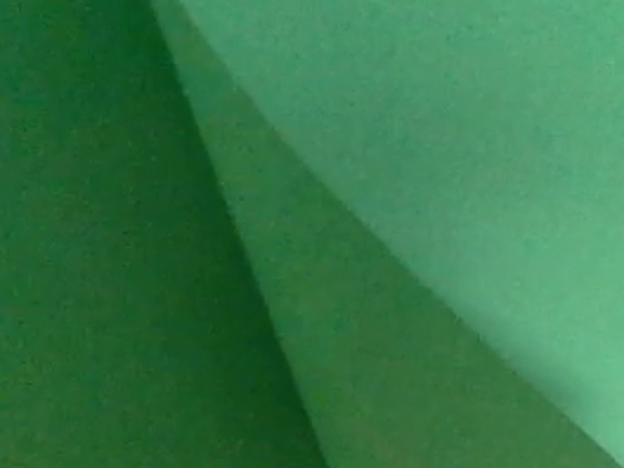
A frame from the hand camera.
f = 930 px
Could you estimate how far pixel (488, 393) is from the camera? 7.4 cm
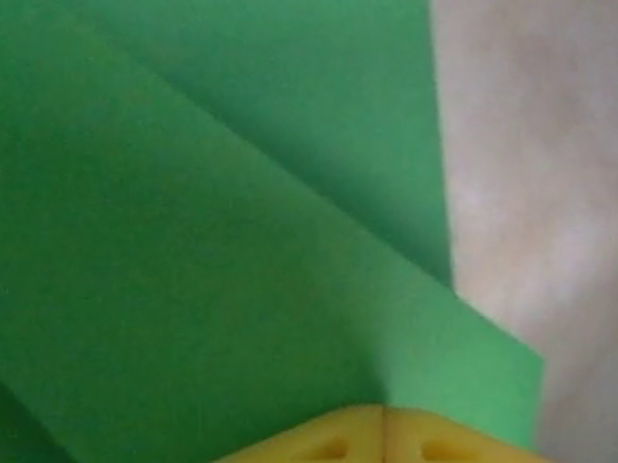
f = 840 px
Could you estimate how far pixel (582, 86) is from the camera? 14.1 cm
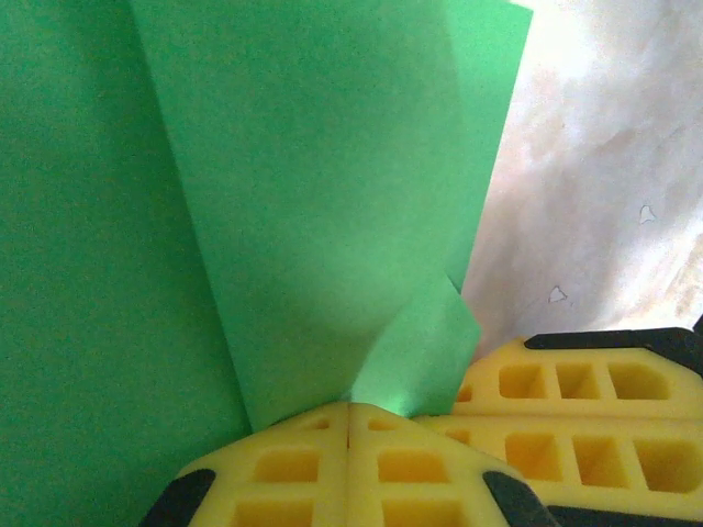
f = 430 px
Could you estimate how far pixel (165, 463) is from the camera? 7.0 cm
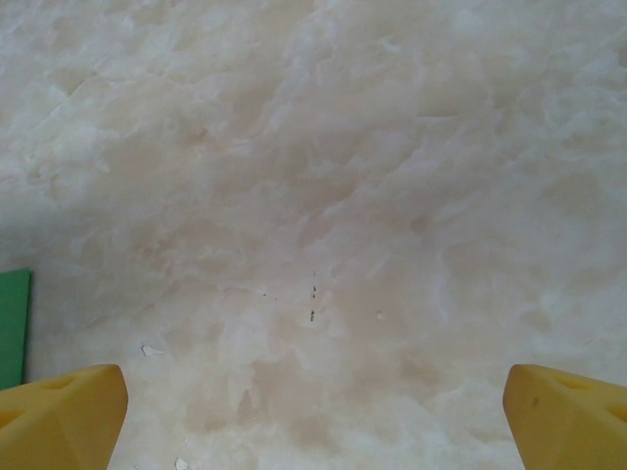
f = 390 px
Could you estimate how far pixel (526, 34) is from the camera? 23.5 cm
